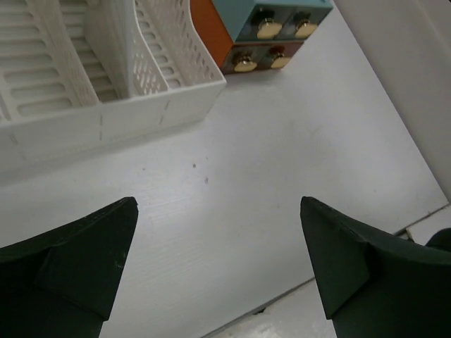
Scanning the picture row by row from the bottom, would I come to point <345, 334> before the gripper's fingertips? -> Yes.
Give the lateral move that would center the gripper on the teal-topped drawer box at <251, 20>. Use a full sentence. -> Relative to the jaws, the side-to-side position of the teal-topped drawer box at <251, 20> is 4.0 cm to the right.
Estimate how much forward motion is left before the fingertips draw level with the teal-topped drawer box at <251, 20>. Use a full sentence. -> The remaining forward travel before the fingers are even with the teal-topped drawer box at <251, 20> is 32.2 cm.
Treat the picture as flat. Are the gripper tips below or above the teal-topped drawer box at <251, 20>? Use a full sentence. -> In the picture, the gripper tips are below the teal-topped drawer box at <251, 20>.
